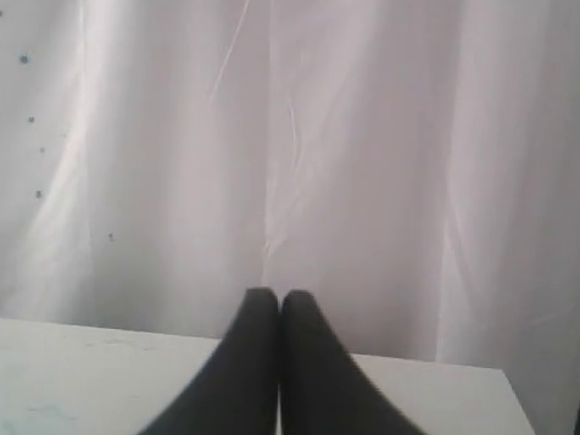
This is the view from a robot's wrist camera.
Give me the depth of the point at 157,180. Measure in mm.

773 millimeters

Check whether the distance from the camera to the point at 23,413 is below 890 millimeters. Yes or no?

yes

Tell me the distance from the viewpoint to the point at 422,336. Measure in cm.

83.8 centimeters

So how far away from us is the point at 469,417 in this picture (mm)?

705 millimeters

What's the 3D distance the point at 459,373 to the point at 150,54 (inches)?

21.8 inches

